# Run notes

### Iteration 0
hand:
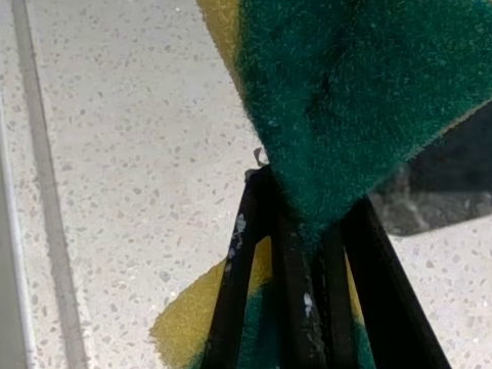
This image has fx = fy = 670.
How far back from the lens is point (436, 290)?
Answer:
It's 34.3 cm away.
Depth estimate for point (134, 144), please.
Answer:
About 41.1 cm.
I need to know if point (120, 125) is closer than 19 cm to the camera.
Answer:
No
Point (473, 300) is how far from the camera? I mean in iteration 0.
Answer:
The camera is 34.0 cm from point (473, 300).

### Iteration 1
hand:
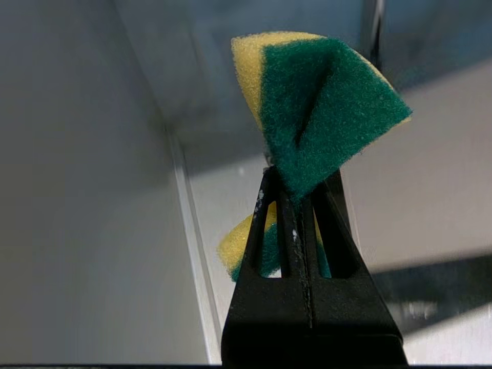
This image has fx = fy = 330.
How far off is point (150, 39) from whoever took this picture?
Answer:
Depth: 49.8 cm.
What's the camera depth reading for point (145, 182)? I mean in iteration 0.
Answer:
Close to 39.5 cm.
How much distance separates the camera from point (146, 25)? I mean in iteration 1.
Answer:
48.2 cm.
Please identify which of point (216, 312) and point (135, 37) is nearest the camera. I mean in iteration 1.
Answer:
Point (216, 312).
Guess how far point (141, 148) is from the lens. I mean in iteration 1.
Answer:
The depth is 42.6 cm.
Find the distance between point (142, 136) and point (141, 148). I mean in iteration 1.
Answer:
I get 2.7 cm.
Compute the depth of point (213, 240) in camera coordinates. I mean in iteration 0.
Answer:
Depth: 36.8 cm.
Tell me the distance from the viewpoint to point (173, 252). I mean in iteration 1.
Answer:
That's 41.8 cm.
